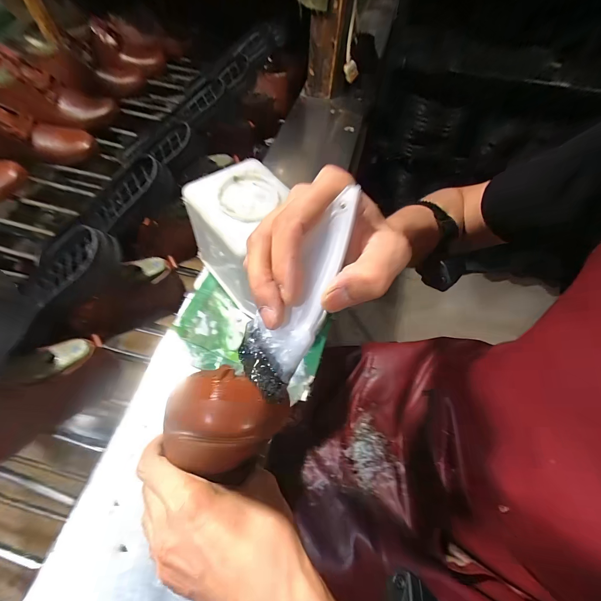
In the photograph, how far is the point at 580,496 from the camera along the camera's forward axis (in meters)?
0.207

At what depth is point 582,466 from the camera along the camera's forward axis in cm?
21.4

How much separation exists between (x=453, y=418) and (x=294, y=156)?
983mm

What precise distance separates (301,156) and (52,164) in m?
0.741

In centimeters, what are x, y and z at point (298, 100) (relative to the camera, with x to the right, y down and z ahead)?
(-0.7, -62.0, 88.2)

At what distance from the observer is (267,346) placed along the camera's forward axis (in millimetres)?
180

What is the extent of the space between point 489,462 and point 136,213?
0.574 meters

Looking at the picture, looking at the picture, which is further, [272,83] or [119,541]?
[272,83]

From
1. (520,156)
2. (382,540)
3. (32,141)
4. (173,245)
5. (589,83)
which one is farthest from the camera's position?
(520,156)

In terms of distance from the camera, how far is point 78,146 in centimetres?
71.9

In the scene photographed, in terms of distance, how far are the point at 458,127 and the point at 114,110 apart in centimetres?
103.4

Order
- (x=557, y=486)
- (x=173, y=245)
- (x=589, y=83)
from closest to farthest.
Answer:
(x=557, y=486)
(x=173, y=245)
(x=589, y=83)

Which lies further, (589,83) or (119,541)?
(589,83)

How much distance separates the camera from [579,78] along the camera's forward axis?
0.765 metres

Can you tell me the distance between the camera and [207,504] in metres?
0.198

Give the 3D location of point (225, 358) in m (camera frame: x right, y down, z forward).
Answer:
(-0.116, 0.090, 0.443)

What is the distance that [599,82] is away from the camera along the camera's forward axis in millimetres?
778

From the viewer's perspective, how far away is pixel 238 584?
0.599 feet

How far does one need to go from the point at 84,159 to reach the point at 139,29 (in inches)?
29.25

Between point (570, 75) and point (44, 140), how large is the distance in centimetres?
136.3

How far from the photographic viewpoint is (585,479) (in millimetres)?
209

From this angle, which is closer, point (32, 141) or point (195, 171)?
point (195, 171)

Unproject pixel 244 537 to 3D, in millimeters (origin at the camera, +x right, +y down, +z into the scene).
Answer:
(-38, 162, 194)
